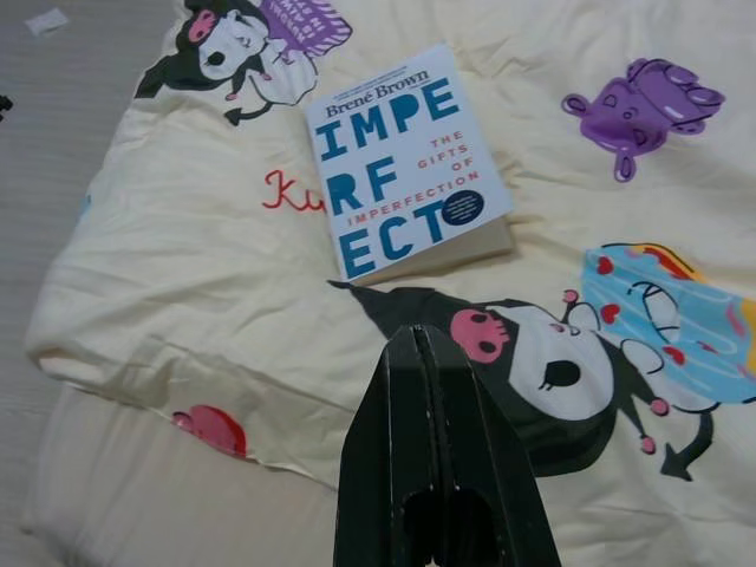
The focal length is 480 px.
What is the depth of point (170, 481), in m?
0.353
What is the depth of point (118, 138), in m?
0.498
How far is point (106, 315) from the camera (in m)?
0.352
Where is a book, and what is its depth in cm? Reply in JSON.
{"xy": [404, 160], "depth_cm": 40.3}
